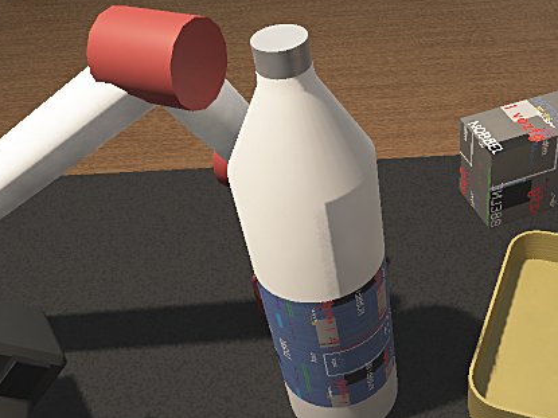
The vector from the bottle at (315, 239) to the box at (542, 152) has a length of 330 mm.
Straight-line distance, the spot at (264, 180) to the spot at (152, 118): 1782 mm.
Measured point to point, the spot at (550, 215) and the spot at (307, 147) are 392 mm apart.
